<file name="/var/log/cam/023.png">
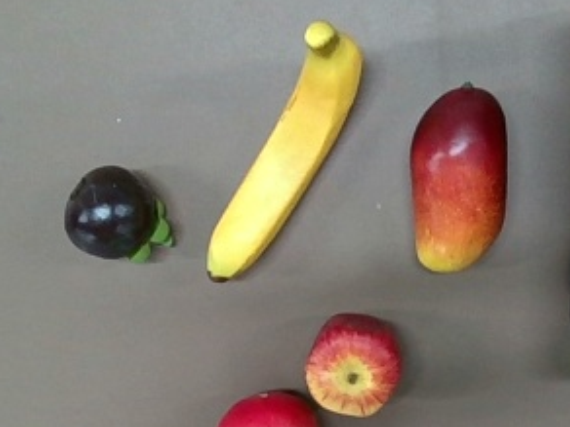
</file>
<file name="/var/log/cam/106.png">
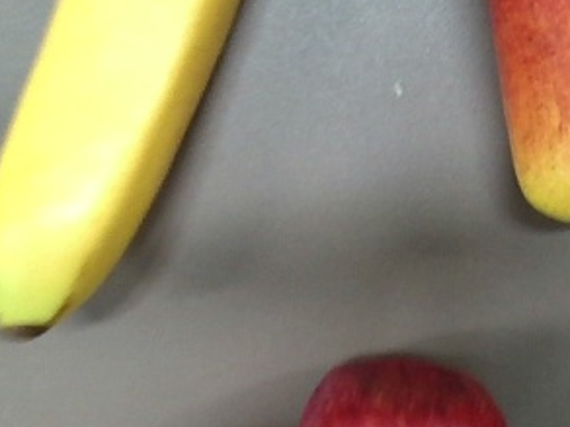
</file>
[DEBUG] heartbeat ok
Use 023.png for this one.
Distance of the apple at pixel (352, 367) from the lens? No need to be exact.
497 mm
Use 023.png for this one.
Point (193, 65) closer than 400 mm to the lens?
nope
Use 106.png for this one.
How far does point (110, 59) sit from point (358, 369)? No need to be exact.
107 mm
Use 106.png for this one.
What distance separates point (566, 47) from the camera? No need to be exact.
170 mm
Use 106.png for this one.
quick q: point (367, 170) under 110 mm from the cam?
nope
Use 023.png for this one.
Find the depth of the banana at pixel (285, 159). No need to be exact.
511 mm
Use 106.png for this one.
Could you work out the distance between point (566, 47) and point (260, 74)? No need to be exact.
90 mm
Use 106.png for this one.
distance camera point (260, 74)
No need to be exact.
226 mm
